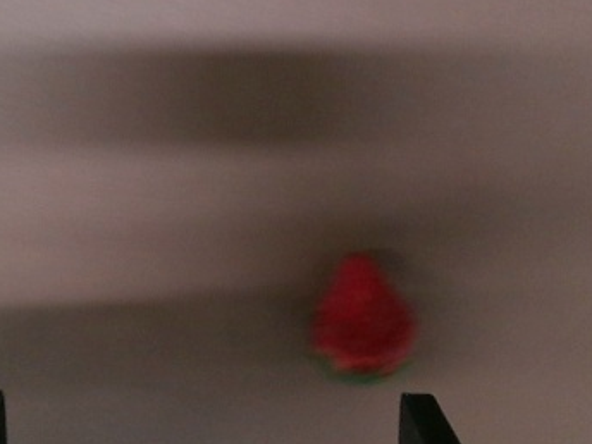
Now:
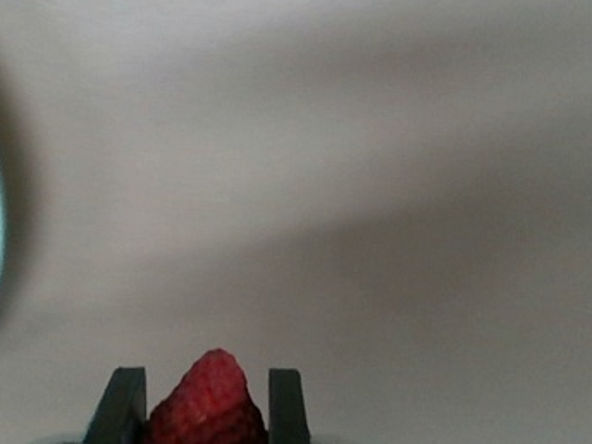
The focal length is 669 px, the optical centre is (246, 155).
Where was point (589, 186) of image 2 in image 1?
[183, 200]
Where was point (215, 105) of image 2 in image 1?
out of view
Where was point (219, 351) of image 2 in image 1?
moved
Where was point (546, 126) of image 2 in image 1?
[147, 117]
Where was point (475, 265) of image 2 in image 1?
[39, 267]
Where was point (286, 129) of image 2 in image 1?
out of view
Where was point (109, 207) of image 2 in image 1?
out of view
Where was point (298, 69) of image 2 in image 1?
out of view
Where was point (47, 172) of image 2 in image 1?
out of view
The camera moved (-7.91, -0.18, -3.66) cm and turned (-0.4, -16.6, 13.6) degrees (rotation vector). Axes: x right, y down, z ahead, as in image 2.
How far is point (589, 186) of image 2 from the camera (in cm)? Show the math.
Match in image 1: (183, 200)
Lens distortion: small
Corrected for the turn = (183, 200) rotated by (0.4, 16.6, -13.6) degrees = (389, 187)
Parallax in x = 389 − 589 = -200 px
Pixels from centre = 389 − 246 = 143 px
Depth = (focal length × move right − pixels from centre × move ahead) ÷ parallax = (669 × (-7.91) − 143 × (-3.66)) ÷ (-200) = (-5291.79 − (-523.38)) ÷ (-200) = -4768.41 ÷ (-200) = 23.8 cm
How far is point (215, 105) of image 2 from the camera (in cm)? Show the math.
Match in image 1: out of view, so can't triangulate
Depth by eye ≈ 24.7 cm
